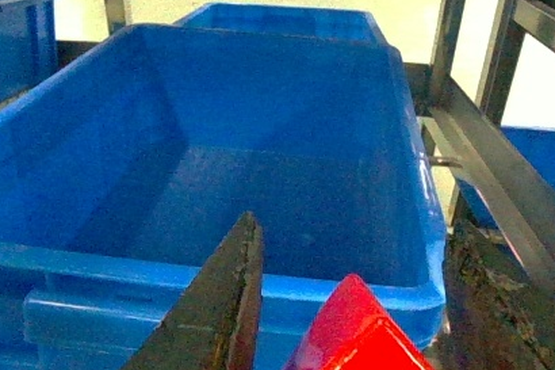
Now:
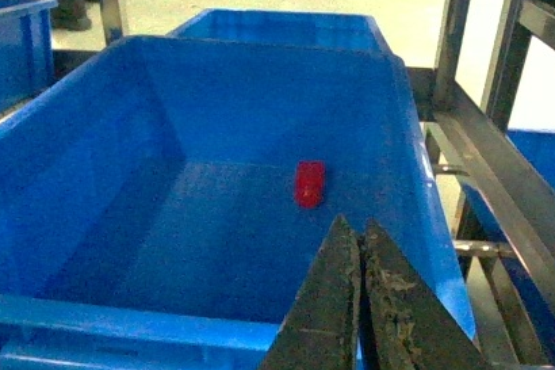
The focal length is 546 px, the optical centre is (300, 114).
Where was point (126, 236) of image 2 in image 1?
[131, 215]
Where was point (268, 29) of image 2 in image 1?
[269, 23]
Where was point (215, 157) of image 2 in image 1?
[217, 143]
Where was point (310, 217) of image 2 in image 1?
[308, 200]
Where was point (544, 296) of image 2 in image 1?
[533, 279]
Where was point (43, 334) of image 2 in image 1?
[66, 281]
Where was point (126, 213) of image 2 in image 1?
[131, 193]
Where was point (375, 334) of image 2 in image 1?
on the gripper
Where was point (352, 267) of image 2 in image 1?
on the gripper
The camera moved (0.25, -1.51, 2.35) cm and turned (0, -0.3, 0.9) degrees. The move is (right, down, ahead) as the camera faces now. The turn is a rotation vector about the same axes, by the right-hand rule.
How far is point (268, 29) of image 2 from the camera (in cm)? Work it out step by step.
In image 1: (269, 23)
Lens distortion: small
Without the rotation = (269, 23) rotated by (0, 0.3, -0.9) degrees = (270, 24)
Disparity in y = 24 − 29 = -5 px, too small to triangulate
Depth by eye ≈ 103.9 cm
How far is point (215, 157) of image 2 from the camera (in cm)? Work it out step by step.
In image 1: (217, 143)
Lens distortion: small
Without the rotation = (217, 143) rotated by (0, 0.3, -0.9) degrees = (220, 144)
Disparity in y = 144 − 157 = -13 px
Pixels from centre = 144 − 114 = 30 px
Depth = (focal length × move down − pixels from centre × move ahead) / disparity = (546 × (-1.51) − 30 × 2.35) / (-13) = (-824.46 − 70.5) / (-13) = -894.96 / (-13) = 68.8 cm
